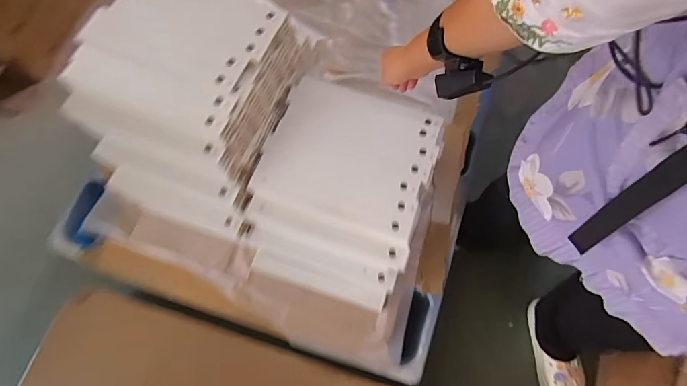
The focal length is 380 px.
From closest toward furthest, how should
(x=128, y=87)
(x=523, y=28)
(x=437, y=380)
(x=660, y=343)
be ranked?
1. (x=523, y=28)
2. (x=660, y=343)
3. (x=128, y=87)
4. (x=437, y=380)

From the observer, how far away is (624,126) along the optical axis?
1.510 feet

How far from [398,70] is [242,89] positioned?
0.993 ft

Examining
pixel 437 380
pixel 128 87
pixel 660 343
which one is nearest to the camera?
pixel 660 343

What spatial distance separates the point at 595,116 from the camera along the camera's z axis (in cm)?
49.7

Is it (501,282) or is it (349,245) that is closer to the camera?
(349,245)

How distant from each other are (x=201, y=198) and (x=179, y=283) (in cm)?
23.9

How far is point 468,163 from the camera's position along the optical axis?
1.07 m

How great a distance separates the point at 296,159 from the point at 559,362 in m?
0.82

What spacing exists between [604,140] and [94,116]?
0.88 metres

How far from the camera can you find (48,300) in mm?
1528

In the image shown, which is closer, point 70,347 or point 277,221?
point 277,221

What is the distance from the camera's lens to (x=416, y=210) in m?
0.74

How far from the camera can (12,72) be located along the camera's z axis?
1270 millimetres

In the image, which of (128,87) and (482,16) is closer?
(482,16)

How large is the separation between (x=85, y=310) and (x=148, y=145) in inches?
21.38

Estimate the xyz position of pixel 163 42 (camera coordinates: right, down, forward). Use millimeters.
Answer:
(-356, -297, 758)

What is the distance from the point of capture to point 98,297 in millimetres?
1027

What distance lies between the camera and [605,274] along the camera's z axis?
2.020ft

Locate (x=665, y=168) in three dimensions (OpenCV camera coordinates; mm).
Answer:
(346, -26, 415)

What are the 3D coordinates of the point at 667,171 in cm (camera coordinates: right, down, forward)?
(34.7, -2.3, 41.3)

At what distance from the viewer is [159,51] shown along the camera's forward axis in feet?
2.47

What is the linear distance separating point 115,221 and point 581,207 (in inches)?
40.78
